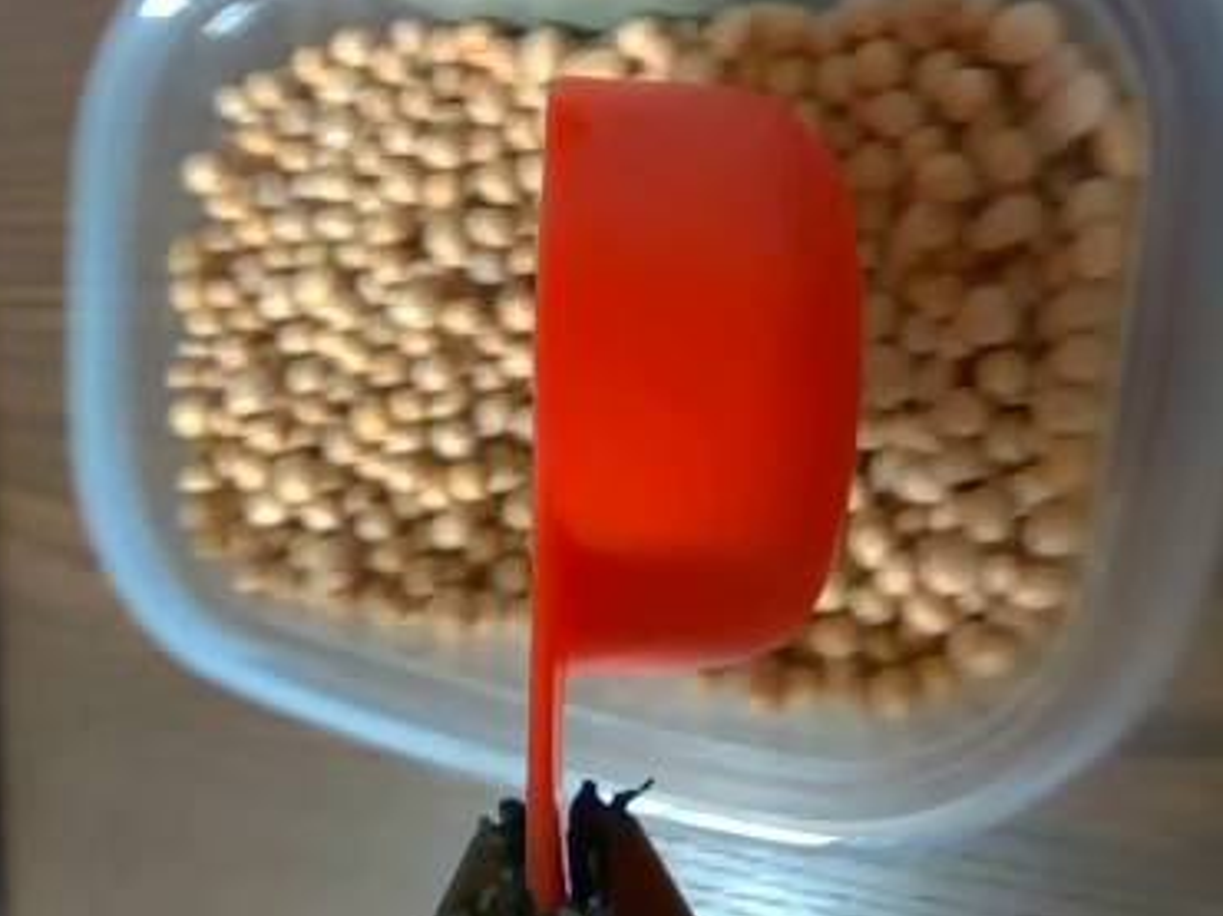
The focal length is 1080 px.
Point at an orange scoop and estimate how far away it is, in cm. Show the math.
Position in the image: (695, 378)
Edges: (536, 495), (844, 502)
Size in the image = √((844 − 536)² + (502 − 495)²) = 308 px
True size ≈ 2.9 cm
Depth = focal length × true size / size in the image = 1080 × 2.9 / 308 = 10.2 cm
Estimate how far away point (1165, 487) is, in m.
0.11
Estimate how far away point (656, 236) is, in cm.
9.6
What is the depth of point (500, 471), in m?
0.17
